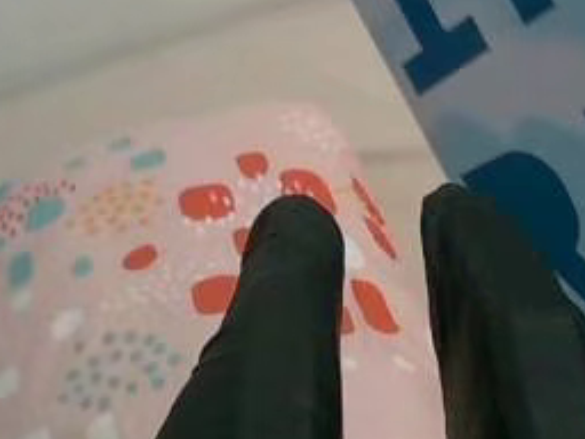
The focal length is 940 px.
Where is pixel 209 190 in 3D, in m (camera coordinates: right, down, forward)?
(-0.048, -0.017, 0.543)

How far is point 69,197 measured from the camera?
562 mm

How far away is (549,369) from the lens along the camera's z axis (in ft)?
0.236

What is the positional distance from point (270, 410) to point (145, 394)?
374 millimetres

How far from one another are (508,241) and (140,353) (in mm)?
379

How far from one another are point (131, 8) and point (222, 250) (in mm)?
485

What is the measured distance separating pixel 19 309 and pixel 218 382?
1.471ft

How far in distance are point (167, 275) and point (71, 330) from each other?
0.055m

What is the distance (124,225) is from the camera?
526mm

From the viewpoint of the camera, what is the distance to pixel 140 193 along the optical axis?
548 millimetres

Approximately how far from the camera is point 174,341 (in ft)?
1.485

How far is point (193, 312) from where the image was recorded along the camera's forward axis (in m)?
0.466

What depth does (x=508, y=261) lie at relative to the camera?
8.5 centimetres

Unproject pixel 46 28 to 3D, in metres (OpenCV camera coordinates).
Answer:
(-0.239, -0.186, 0.896)

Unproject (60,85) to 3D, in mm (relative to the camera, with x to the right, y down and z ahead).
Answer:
(-231, -134, 925)

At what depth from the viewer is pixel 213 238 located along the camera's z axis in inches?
20.00

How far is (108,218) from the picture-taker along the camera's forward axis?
1.755 ft
